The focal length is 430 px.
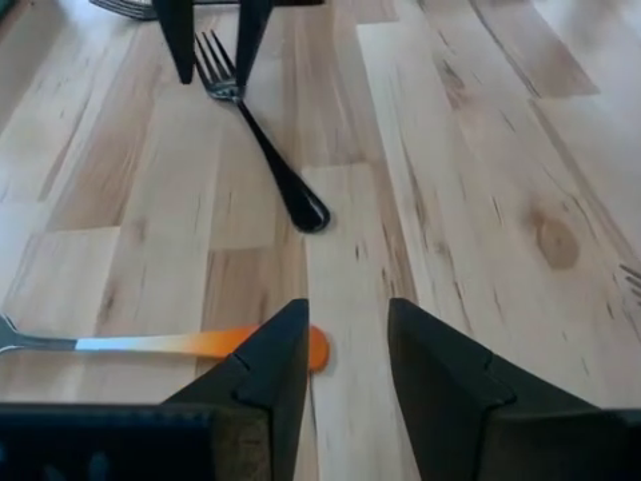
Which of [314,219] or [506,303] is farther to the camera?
[314,219]

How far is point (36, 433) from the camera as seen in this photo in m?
0.03

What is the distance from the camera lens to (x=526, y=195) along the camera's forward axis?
0.684 ft

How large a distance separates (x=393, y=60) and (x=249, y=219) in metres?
0.15

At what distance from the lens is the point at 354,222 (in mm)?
203

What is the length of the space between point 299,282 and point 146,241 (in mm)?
77

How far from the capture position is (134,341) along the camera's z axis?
16.9 cm

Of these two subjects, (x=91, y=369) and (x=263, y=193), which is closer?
(x=91, y=369)

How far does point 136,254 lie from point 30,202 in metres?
0.07

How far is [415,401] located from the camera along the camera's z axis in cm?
8.5

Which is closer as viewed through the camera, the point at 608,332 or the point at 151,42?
the point at 608,332

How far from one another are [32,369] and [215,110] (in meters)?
0.17

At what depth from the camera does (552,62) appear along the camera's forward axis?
275mm

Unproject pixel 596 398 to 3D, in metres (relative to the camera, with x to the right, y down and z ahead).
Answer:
(0.097, 0.055, 0.151)

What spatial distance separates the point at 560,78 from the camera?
0.26 m

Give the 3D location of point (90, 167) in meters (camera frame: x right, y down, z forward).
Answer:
(-0.126, -0.040, 0.234)

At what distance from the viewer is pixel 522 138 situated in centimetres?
23.3
